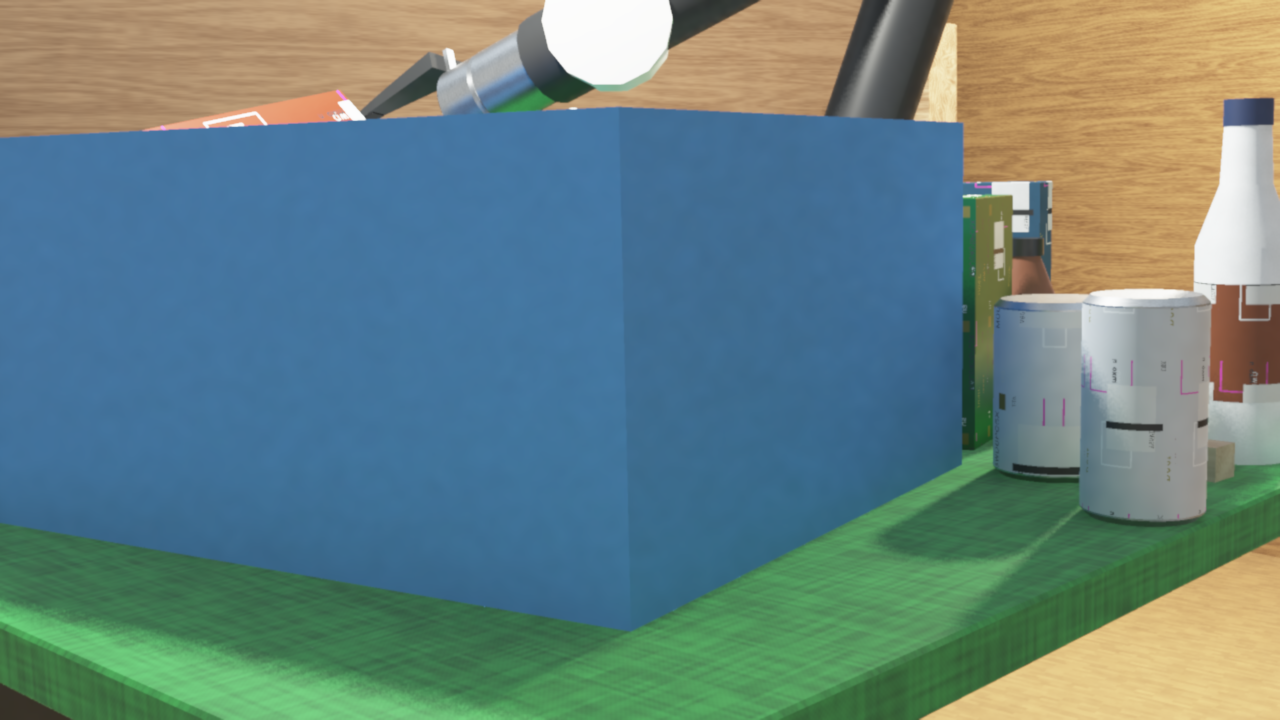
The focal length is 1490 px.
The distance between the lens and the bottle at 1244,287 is 36.7 inches.
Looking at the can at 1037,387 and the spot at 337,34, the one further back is the spot at 337,34.
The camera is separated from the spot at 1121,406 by 30.9 inches.
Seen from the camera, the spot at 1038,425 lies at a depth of 35.4 inches.
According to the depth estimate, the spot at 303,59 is 144.5 inches from the camera.
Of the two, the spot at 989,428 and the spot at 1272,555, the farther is the spot at 1272,555.
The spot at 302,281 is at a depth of 27.9 inches.
